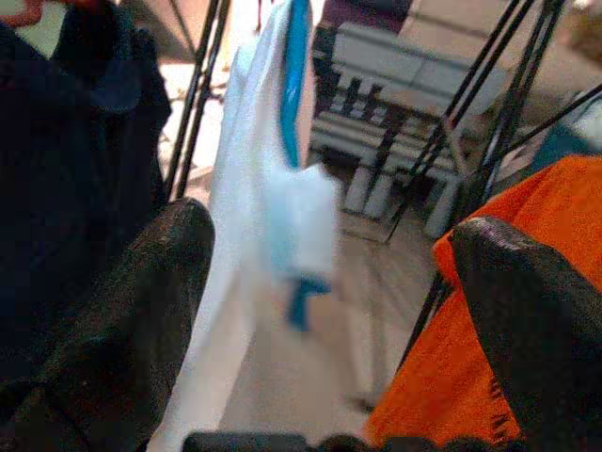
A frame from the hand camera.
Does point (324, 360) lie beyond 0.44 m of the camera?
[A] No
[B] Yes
[B]
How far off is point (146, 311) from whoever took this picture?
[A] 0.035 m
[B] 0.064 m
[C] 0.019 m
[B]
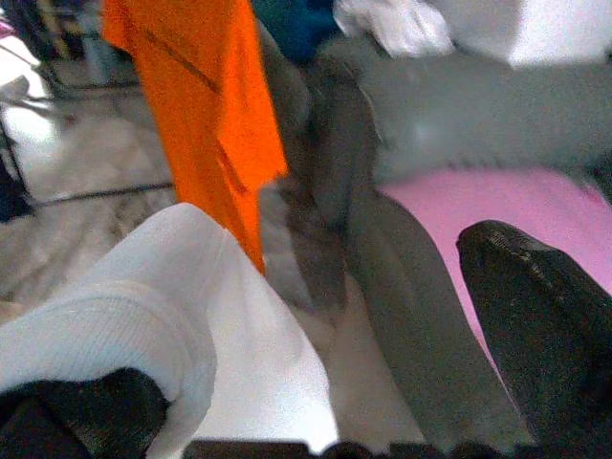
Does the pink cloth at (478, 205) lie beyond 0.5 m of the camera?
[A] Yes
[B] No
[A]
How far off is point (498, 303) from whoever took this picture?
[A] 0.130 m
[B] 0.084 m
[B]
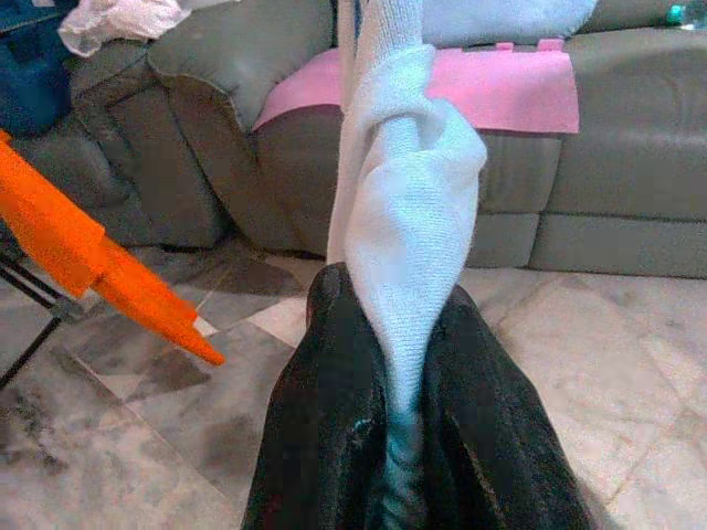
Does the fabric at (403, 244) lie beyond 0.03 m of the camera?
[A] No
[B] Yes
[B]
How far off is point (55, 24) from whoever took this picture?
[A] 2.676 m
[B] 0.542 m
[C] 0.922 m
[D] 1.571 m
[C]
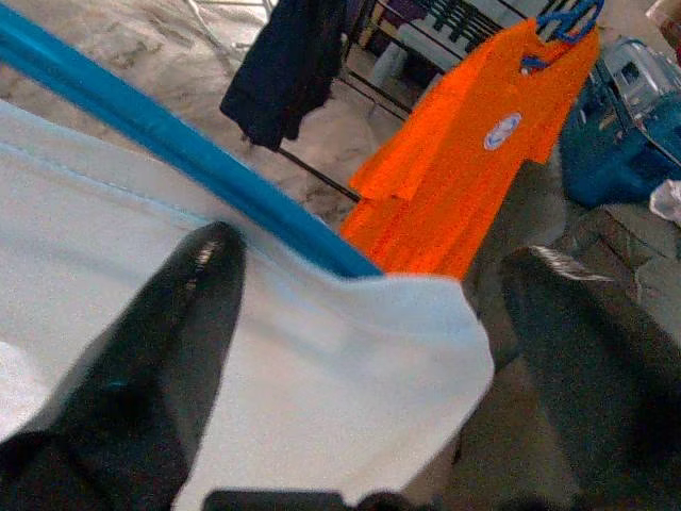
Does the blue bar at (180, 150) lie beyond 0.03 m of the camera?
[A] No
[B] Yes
[B]
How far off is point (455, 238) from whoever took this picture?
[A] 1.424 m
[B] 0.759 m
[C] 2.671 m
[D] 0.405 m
[B]
